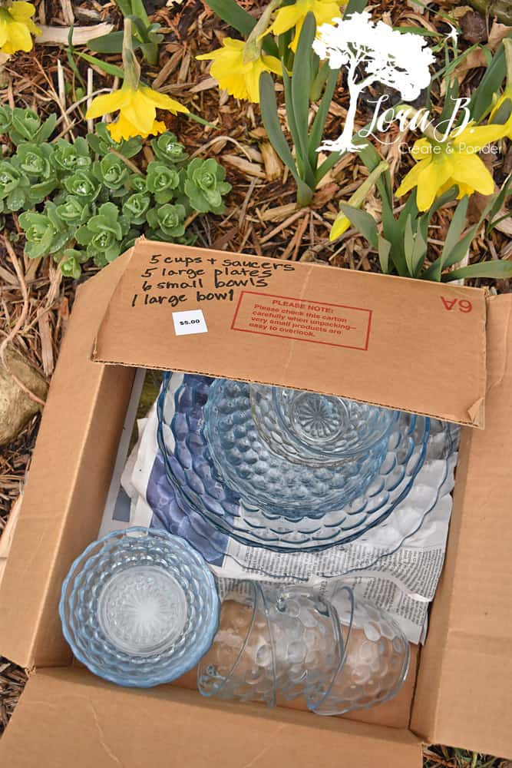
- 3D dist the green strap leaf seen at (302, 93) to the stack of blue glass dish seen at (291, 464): 32.5 cm
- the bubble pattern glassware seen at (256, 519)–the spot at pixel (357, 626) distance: 13.6 cm
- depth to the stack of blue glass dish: 92.2 cm
